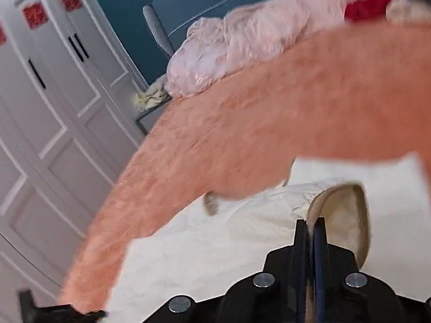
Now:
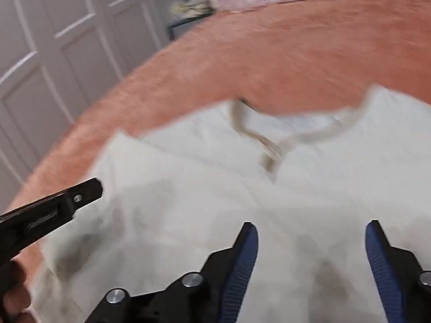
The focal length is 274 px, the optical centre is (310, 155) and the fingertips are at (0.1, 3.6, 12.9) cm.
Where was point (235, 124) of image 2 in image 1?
[212, 214]
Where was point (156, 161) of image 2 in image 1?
[166, 255]
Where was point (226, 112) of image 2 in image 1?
[202, 207]
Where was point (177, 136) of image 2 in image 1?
[175, 232]
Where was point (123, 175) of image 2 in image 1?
[146, 271]
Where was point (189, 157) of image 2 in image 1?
[188, 246]
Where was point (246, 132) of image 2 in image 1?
[221, 218]
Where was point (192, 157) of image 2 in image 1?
[190, 246]
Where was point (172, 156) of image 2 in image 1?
[176, 249]
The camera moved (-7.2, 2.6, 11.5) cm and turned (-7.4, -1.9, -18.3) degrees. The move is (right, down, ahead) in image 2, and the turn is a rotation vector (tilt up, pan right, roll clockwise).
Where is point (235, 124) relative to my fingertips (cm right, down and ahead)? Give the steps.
Match in image 1: (212, 214)
Lens distortion: too large to triangulate
Depth by eye ≈ 31.1 cm
Right of the camera ≈ -8.8 cm
Down from the camera ≈ -3.6 cm
From the fingertips = (right, down, depth) - fingertips = (-8.8, -3.6, 31.1) - (0.1, 3.6, 12.9) = (-8.9, -7.2, 18.2) cm
Would the fingertips close on that exact spot? no
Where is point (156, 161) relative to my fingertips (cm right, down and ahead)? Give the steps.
Match in image 1: (166, 255)
Lens distortion: too large to triangulate
Depth by eye ≈ 28.1 cm
Right of the camera ≈ -17.9 cm
Down from the camera ≈ 0.7 cm
From the fingertips = (right, down, depth) - fingertips = (-17.9, 0.7, 28.1) - (0.1, 3.6, 12.9) = (-18.0, -2.9, 15.2) cm
Would the fingertips close on that exact spot? no
